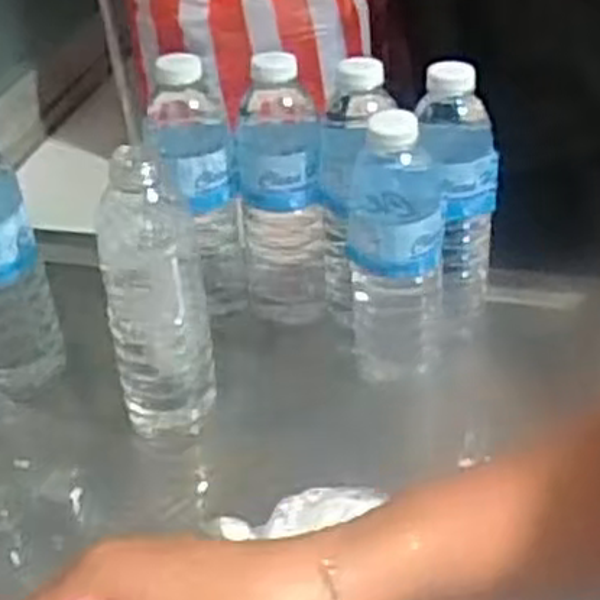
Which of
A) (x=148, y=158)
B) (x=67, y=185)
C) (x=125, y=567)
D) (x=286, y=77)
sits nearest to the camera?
(x=125, y=567)

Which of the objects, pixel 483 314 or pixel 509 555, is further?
pixel 483 314

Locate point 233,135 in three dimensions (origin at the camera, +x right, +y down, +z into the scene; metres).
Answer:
(-0.047, -0.119, 0.743)

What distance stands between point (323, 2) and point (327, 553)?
708mm

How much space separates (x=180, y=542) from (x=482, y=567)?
0.345 ft

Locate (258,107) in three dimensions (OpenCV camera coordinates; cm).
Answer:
(-2.9, -13.6, 73.0)

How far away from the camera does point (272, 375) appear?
0.77 metres

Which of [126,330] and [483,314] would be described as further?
[483,314]

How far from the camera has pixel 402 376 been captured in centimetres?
74.0

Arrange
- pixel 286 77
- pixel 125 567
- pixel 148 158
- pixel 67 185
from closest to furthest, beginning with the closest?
pixel 125 567, pixel 148 158, pixel 286 77, pixel 67 185

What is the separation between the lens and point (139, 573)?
33.6cm

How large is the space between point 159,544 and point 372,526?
73 millimetres

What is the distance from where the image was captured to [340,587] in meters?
0.34

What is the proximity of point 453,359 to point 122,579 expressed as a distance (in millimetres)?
447

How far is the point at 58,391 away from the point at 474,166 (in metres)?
0.35

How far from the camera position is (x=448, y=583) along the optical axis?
0.36 meters

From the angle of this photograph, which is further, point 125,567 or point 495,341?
point 495,341

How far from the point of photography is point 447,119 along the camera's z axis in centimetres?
69.3

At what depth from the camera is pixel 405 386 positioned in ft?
2.42

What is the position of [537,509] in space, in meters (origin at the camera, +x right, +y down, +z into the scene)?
(0.087, 0.076, 0.374)

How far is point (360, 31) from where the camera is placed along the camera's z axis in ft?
3.31

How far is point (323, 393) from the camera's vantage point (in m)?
0.75

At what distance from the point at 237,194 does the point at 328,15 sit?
0.30m
